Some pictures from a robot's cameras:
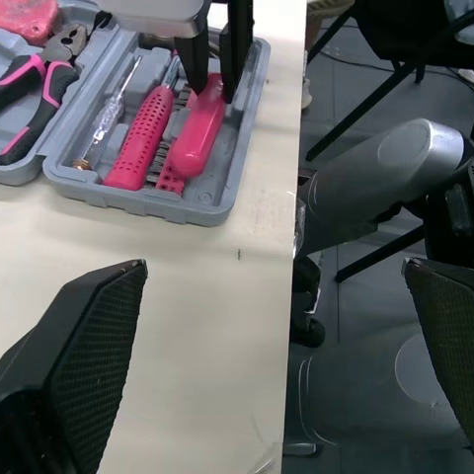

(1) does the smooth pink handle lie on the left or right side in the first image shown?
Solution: left
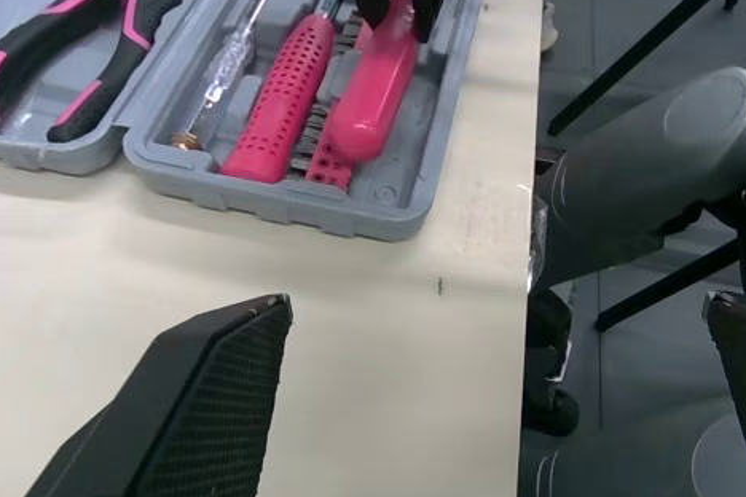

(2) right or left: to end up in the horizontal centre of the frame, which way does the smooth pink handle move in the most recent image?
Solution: right
